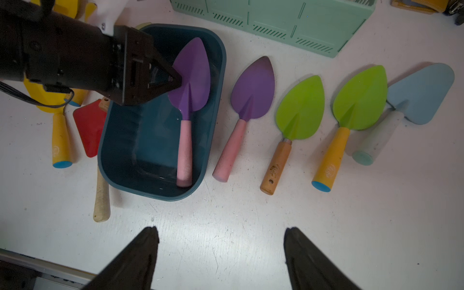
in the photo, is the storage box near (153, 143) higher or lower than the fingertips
Higher
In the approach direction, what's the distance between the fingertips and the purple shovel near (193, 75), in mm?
218 mm
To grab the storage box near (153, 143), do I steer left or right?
Left
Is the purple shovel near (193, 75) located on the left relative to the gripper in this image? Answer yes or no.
Yes
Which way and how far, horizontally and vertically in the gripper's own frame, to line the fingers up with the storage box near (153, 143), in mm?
135 mm to the left and 46 mm down
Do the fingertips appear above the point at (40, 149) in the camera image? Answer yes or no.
No
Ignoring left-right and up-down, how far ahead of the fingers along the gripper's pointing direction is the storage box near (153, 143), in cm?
21.0 cm
